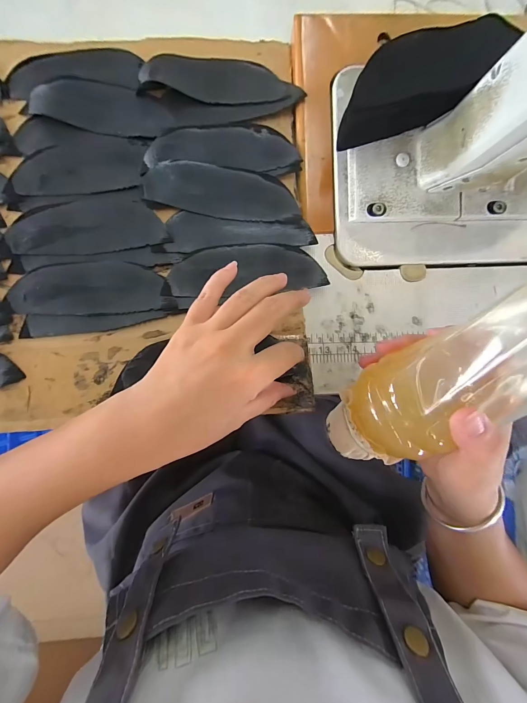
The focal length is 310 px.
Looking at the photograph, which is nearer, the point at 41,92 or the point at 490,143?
the point at 490,143

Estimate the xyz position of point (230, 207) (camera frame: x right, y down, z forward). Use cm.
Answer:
(-3.0, -13.0, 27.6)

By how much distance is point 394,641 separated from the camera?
19.8 cm

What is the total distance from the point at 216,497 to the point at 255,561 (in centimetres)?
13.4

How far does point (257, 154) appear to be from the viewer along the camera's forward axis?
10.94 inches

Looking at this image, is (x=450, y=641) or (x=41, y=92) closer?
(x=450, y=641)

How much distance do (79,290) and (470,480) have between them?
321 mm

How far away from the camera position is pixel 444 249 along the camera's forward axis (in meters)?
0.29

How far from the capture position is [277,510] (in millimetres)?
345

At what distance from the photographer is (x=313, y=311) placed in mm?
281

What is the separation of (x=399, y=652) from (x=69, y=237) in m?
0.39

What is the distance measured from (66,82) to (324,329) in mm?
325

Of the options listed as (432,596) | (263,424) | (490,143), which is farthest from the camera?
(263,424)

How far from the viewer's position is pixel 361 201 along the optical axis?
0.28m

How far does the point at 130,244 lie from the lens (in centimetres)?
26.9

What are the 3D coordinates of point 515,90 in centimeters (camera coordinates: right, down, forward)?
(15.5, -16.0, 18.8)

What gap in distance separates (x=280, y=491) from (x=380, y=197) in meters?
0.33

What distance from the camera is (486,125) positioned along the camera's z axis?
211 millimetres

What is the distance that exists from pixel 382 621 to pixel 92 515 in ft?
1.26

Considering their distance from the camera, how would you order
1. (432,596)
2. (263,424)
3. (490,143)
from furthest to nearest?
(263,424) → (432,596) → (490,143)

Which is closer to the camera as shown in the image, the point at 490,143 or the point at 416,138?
the point at 490,143

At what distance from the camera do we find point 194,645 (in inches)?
7.81

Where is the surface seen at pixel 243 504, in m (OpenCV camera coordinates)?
(-0.023, 0.175, 0.351)
